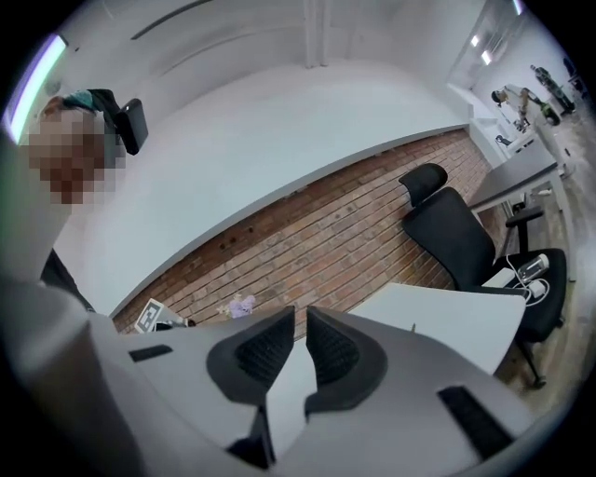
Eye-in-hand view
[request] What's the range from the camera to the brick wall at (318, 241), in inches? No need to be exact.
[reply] The brick wall at (318, 241) sits about 29 in away.
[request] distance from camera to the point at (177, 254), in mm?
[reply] It's 644 mm away.
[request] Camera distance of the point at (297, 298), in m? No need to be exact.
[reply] Looks like 0.69 m.
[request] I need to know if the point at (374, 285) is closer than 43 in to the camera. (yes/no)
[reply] Yes
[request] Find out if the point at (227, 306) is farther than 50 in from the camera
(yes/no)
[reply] No
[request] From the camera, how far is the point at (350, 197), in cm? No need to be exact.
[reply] Roughly 79 cm from the viewpoint.
